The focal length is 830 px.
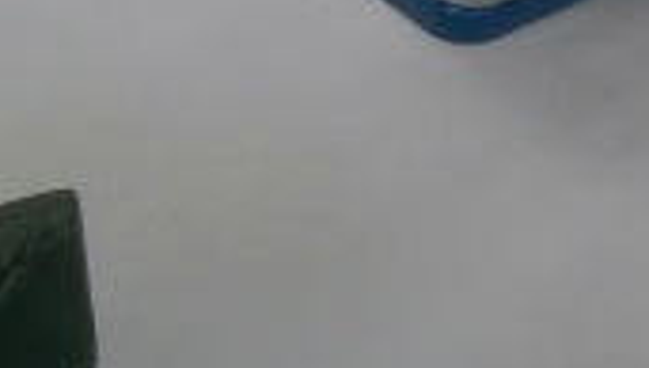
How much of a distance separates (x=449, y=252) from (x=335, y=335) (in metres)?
0.035

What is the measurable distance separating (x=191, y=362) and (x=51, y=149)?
8.2 cm

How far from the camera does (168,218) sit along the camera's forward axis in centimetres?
20.5

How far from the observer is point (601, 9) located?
263 mm

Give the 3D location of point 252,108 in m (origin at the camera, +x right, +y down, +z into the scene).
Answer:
(-0.020, -0.021, 0.234)

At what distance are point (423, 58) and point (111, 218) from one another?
103 mm

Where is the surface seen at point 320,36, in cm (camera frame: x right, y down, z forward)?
(-0.1, -4.6, 25.8)

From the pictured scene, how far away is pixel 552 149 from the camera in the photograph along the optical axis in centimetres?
21.6

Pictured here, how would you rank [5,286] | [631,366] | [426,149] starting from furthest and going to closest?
[426,149]
[631,366]
[5,286]

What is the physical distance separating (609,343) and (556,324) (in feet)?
0.038

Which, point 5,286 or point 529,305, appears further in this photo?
point 529,305

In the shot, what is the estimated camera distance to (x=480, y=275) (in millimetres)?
187

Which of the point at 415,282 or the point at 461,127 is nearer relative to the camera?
the point at 415,282

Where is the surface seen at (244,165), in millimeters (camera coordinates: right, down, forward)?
(-20, -5, 218)

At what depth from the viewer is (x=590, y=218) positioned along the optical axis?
0.649 ft

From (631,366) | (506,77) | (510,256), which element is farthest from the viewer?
(506,77)

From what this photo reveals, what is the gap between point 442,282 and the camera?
186mm

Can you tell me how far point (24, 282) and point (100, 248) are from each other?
0.122m

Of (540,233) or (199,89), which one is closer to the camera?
(540,233)

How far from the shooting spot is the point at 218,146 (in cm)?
22.3

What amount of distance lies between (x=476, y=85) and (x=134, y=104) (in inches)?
3.86

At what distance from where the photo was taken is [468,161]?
0.214m

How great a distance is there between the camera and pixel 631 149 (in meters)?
0.215
